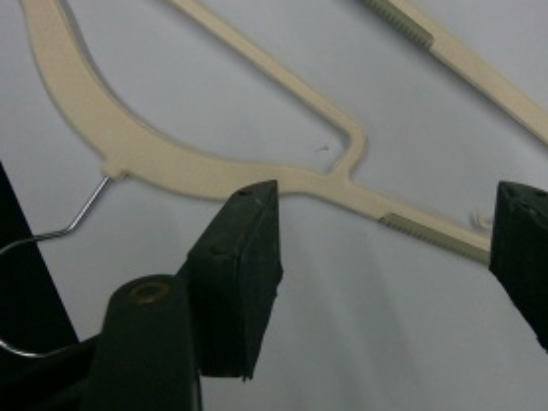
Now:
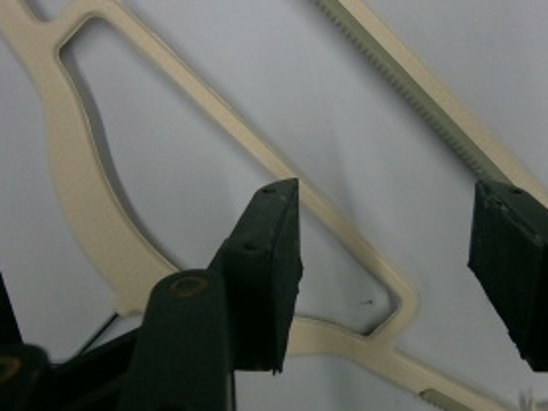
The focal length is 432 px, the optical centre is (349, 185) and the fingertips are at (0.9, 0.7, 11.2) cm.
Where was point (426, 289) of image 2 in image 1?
[372, 130]
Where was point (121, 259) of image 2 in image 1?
[108, 130]
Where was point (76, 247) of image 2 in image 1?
[65, 124]
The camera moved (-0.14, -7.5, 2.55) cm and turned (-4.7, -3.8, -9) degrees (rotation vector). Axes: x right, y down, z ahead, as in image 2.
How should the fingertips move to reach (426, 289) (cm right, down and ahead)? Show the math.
In image 1: (372, 130)
Lens distortion: small
With the camera's turn undone = (372, 130) rotated by (4.7, 3.8, 9) degrees = (413, 100)
Parallax in y = 100 - 289 = -189 px
Pixels from centre = 100 - 185 = -85 px
Depth = (focal length * move down - pixels from centre * move ahead) / parallax = (432 * (-7.5) - (-85) * 2.55) / (-189) = (-3240 - (-216.75)) / (-189) = -3023.25 / (-189) = 16.0 cm
Right of the camera = (x - centre x) * depth / focal length = (426 - 349) * 16.0 / 432 = 2.9 cm
Down from the camera = (y - centre y) * depth / focal length = (289 - 185) * 16.0 / 432 = 3.9 cm
From the fingertips = (right, down, depth) - fingertips = (2.9, 3.9, 16.0) - (0.9, 0.7, 11.2) = (2.0, 3.2, 4.8) cm
If I closed now, would that point be between the fingertips? no
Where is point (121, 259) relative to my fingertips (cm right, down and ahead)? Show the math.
In image 1: (108, 130)
Lens distortion: small
With the camera's turn undone = (108, 130) rotated by (4.7, 3.8, 9) degrees = (154, 62)
Parallax in y = 62 - 259 = -197 px
Pixels from centre = 62 - 185 = -123 px
Depth = (focal length * move down - pixels from centre * move ahead) / parallax = (432 * (-7.5) - (-123) * 2.55) / (-197) = (-3240 - (-313.65)) / (-197) = -2926.35 / (-197) = 14.9 cm
Right of the camera = (x - centre x) * depth / focal length = (121 - 349) * 14.9 / 432 = -7.9 cm
Down from the camera = (y - centre y) * depth / focal length = (259 - 185) * 14.9 / 432 = 2.6 cm
From the fingertips = (right, down, depth) - fingertips = (-7.9, 2.6, 14.9) - (0.9, 0.7, 11.2) = (-8.8, 1.9, 3.7) cm
If I closed now, would that point be between the fingertips? no
